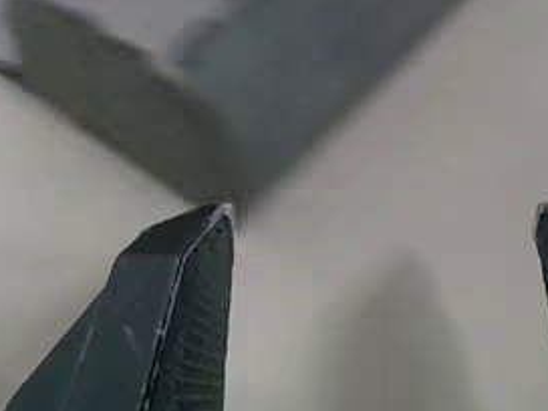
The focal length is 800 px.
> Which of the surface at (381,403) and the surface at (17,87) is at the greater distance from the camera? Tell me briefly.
The surface at (17,87) is deeper.
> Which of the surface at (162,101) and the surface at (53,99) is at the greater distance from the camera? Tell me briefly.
The surface at (53,99) is deeper.
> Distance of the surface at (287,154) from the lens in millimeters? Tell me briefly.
It's 136 mm away.
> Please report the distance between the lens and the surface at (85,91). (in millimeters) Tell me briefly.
Close to 142 mm.
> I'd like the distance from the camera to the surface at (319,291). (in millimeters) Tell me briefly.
Looks like 128 mm.
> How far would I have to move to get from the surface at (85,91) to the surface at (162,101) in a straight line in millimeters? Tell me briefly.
23 mm
